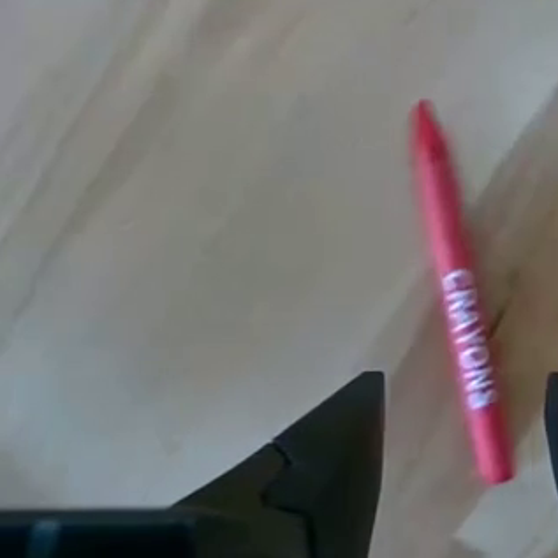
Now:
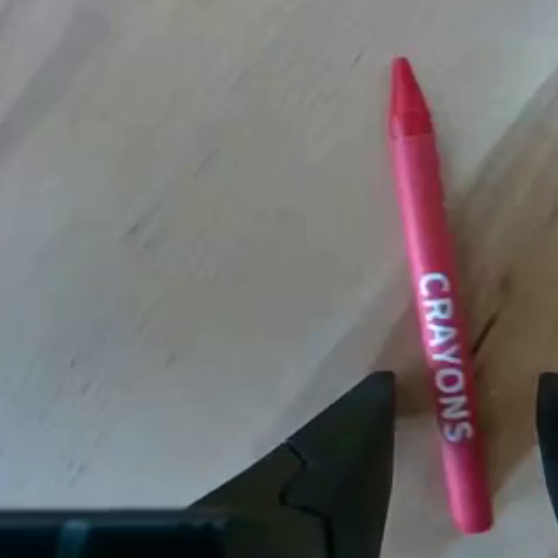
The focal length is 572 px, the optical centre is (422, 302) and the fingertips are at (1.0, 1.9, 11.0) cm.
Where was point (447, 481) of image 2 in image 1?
[474, 440]
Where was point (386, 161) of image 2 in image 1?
[411, 184]
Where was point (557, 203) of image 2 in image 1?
[551, 207]
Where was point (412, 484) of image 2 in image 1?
[446, 445]
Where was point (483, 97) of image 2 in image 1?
[487, 126]
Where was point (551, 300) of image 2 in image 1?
[553, 284]
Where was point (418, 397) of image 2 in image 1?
[448, 372]
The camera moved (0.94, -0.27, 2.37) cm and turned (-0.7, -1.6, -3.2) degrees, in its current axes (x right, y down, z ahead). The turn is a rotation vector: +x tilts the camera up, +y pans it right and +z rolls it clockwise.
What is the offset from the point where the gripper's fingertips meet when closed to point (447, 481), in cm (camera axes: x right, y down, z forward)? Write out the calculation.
Match in image 1: (474, 440)
Lens distortion: small
Corrected for the turn = (474, 440) rotated by (0.7, 1.6, 3.2) degrees = (482, 436)
Parallax in y = 436 − 481 = -45 px
Pixels from centre = 436 − 302 = 134 px
Depth = (focal length × move down − pixels from centre × move ahead) ÷ parallax = (572 × (-0.27) − 134 × 2.37) ÷ (-45) = (-154.44 − 317.58) ÷ (-45) = -472.02 ÷ (-45) = 10.5 cm
Right of the camera = (x − centre x) × depth ÷ focal length = (447 − 422) × 10.5 ÷ 572 = 0.5 cm
Down from the camera = (y − centre y) × depth ÷ focal length = (481 − 302) × 10.5 ÷ 572 = 3.3 cm
From the fingertips = (right, down, depth) − fingertips = (0.5, 3.3, 10.5) − (1.0, 1.9, 11.0) = (-0.5, 1.4, -0.5) cm
Between the fingers? maybe
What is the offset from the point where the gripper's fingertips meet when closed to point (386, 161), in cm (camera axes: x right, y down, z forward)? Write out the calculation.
Match in image 1: (411, 184)
Lens distortion: small
Corrected for the turn = (411, 184) rotated by (0.7, 1.6, 3.2) degrees = (434, 177)
Parallax in x = 434 − 386 = 48 px
Pixels from centre = 434 − 422 = 12 px
Depth = (focal length × move right − pixels from centre × move ahead) ÷ parallax = (572 × 0.94 − 12 × 2.37) ÷ 48 = (537.68 − 28.44) ÷ 48 = 509.24 ÷ 48 = 10.6 cm
Right of the camera = (x − centre x) × depth ÷ focal length = (386 − 422) × 10.6 ÷ 572 = -0.7 cm
Down from the camera = (y − centre y) × depth ÷ focal length = (161 − 302) × 10.6 ÷ 572 = -2.6 cm
From the fingertips = (right, down, depth) − fingertips = (-0.7, -2.6, 10.6) − (1.0, 1.9, 11.0) = (-1.7, -4.5, -0.4) cm
Between the fingers? no
